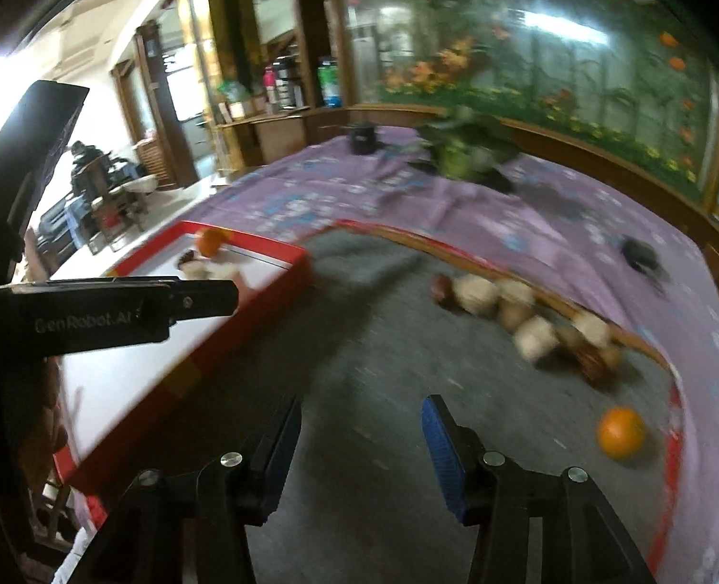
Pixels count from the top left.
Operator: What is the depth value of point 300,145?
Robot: approximately 147.6 cm
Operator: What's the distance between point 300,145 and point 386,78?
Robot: approximately 59.8 cm
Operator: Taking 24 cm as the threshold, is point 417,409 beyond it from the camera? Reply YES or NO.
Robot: NO
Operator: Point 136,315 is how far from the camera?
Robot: approximately 7.0 cm
